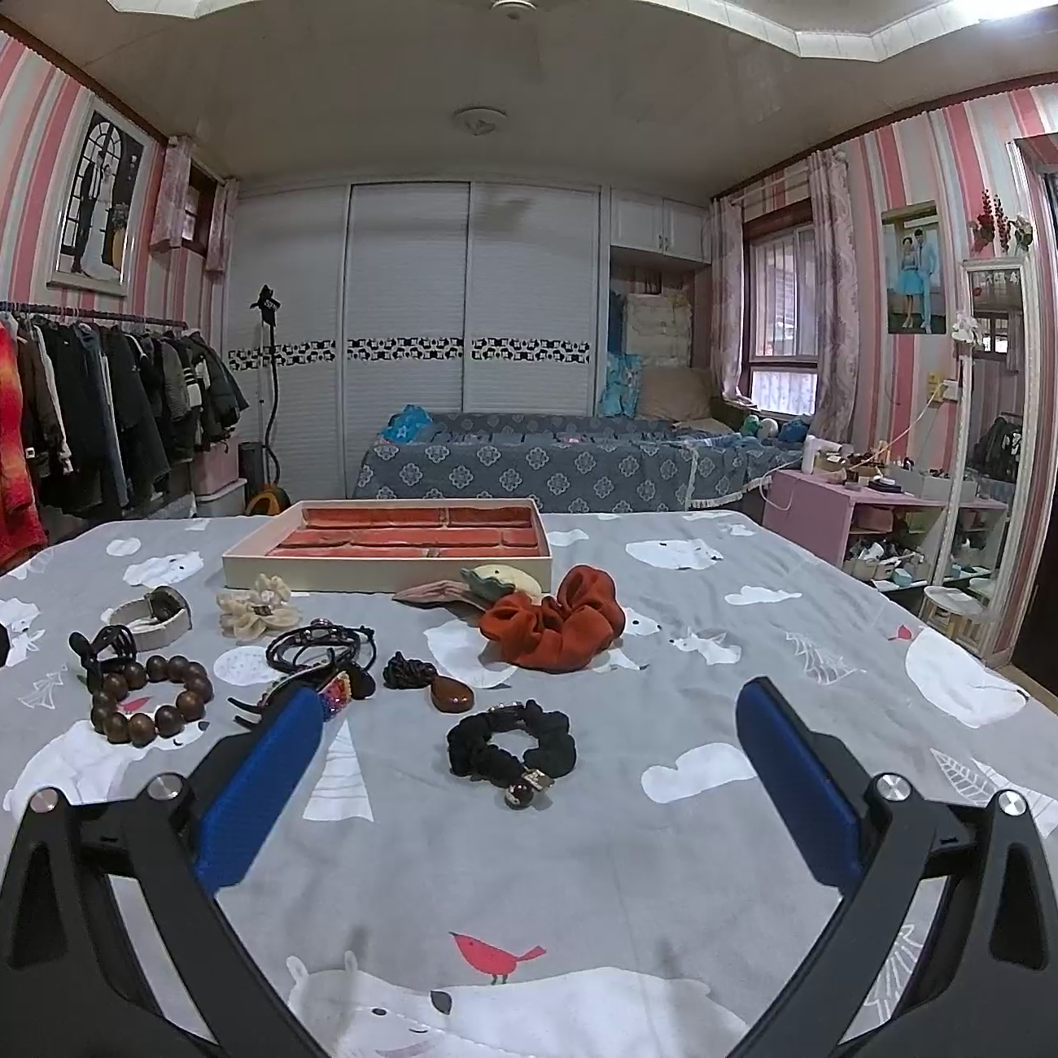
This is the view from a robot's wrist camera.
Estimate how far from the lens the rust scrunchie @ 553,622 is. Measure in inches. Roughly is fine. about 14 inches
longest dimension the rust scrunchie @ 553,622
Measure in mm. about 91 millimetres
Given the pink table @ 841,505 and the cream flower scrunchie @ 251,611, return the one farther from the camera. the pink table
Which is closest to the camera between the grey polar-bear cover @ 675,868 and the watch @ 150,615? the grey polar-bear cover
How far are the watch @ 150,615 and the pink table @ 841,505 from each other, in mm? about 1940 millimetres
